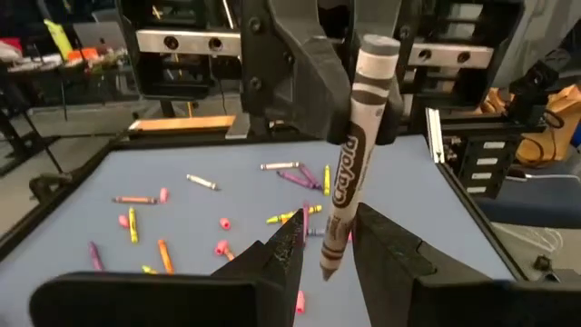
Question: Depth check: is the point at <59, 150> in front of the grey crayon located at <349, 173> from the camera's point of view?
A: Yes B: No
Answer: B: No

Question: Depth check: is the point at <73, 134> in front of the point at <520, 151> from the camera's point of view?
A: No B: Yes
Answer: A: No

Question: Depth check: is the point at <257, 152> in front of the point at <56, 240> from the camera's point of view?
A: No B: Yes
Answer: A: No

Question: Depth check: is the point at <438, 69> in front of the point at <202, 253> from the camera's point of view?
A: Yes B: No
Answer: A: Yes

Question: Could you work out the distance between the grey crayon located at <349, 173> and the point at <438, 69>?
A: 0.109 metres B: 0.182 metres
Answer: A: 0.109 metres

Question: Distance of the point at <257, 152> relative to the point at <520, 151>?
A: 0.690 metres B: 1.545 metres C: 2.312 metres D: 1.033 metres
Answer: D: 1.033 metres

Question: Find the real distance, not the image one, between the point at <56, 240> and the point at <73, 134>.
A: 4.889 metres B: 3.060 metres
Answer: B: 3.060 metres

